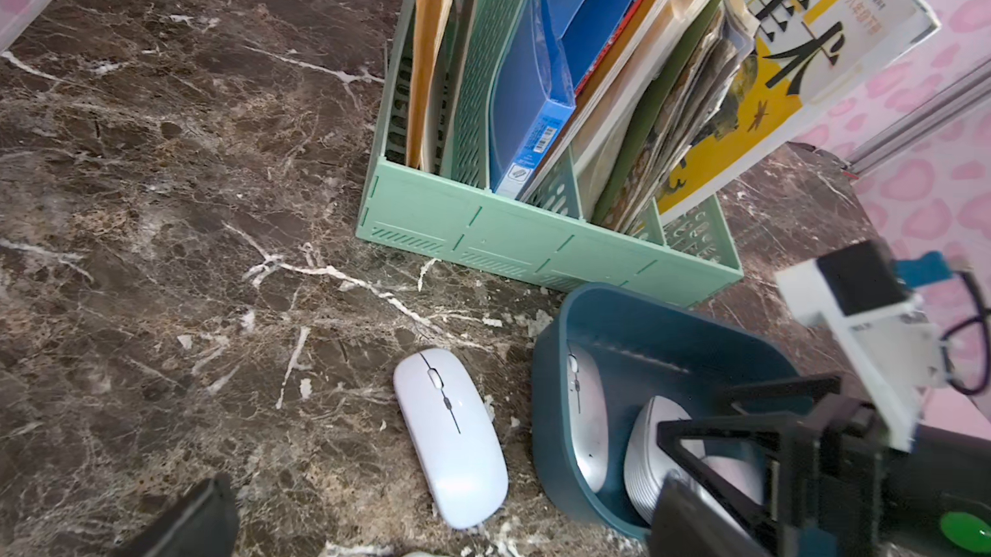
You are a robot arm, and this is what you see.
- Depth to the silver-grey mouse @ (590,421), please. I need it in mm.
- around 324 millimetres
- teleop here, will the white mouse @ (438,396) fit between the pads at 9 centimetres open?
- yes
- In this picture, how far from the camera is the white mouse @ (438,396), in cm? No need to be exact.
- around 30 centimetres
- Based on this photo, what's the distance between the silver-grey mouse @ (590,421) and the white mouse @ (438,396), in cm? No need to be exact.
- around 12 centimetres
